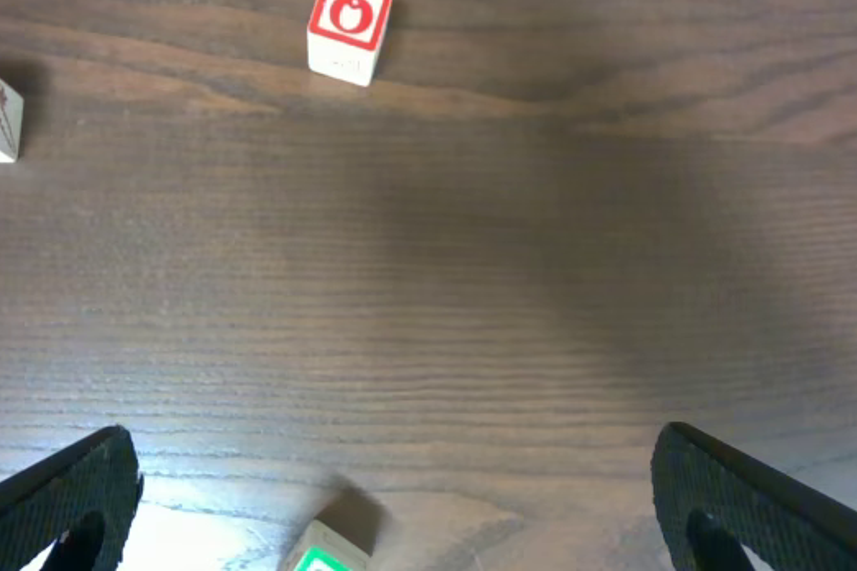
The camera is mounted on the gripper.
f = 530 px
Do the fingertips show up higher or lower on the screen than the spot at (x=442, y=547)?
The fingertips are higher in the frame.
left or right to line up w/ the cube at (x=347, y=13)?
In this image, the cube at (x=347, y=13) sits on the gripper's left.
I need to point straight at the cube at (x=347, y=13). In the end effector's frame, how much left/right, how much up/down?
To line the gripper up with the cube at (x=347, y=13) in its own frame, it should move 1.8 centimeters to the left and 7.8 centimeters up.
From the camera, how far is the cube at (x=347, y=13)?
The cube at (x=347, y=13) lies at roughly 22.1 centimeters from the camera.
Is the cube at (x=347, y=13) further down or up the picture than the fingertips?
In the picture, the cube at (x=347, y=13) appears further up.
